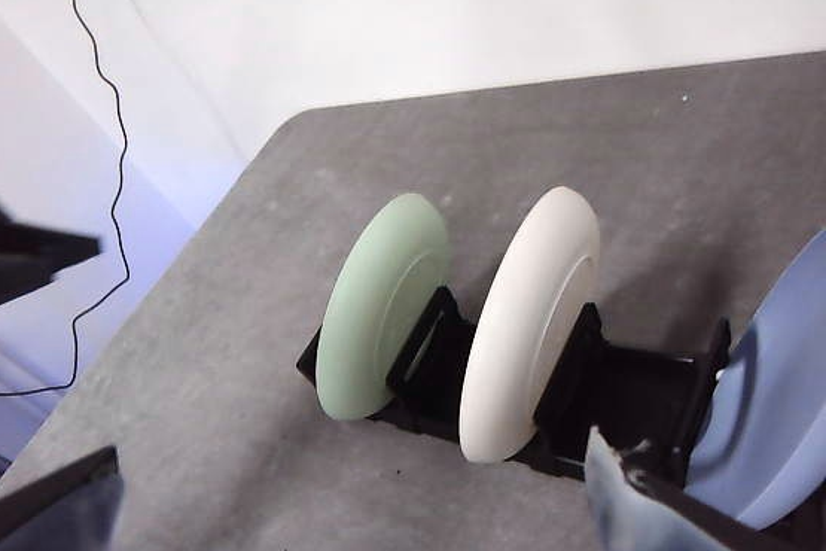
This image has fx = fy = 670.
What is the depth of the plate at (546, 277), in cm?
42.2
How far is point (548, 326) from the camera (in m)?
0.409
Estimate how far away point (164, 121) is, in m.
1.350
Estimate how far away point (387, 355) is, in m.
0.536
